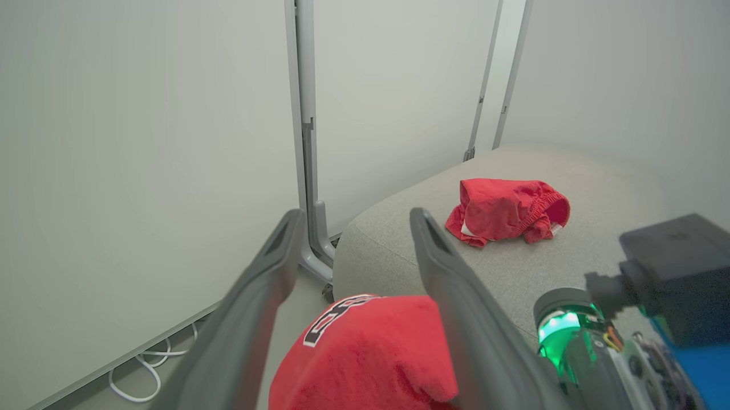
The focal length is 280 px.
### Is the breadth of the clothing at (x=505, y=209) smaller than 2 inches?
No

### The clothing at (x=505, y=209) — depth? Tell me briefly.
The estimated depth of the clothing at (x=505, y=209) from the camera is 17.6 inches.

